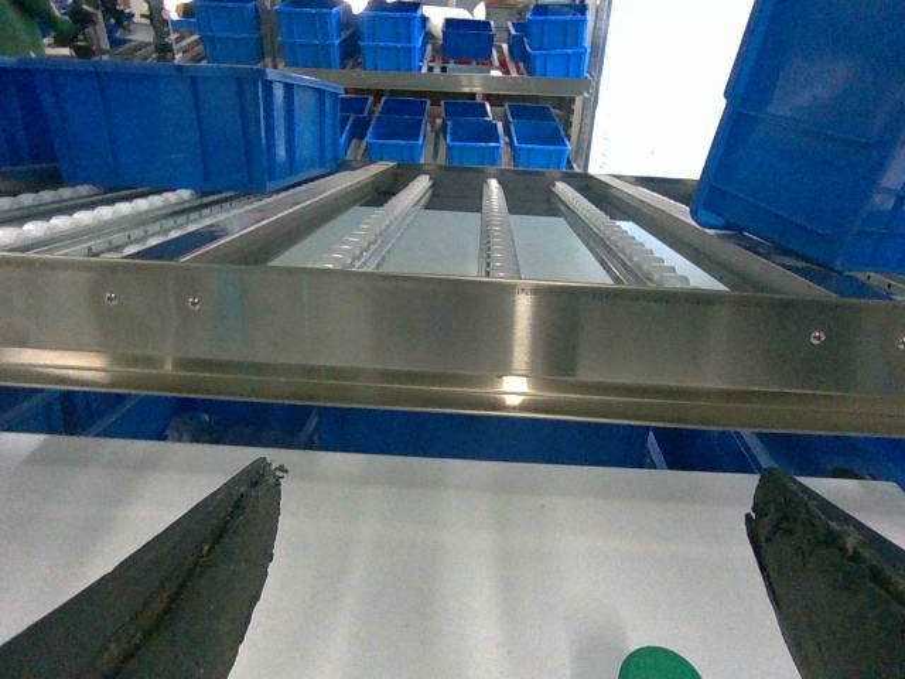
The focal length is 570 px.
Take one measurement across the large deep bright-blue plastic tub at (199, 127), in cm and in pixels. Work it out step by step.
True size ≈ 47.1 cm
Endpoints: (48, 121), (338, 134)
Size in the image = √((338 - 48)² + (134 - 121)²) = 290 px
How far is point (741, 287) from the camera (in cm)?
49.5
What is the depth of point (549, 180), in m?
1.220
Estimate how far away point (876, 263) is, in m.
0.432
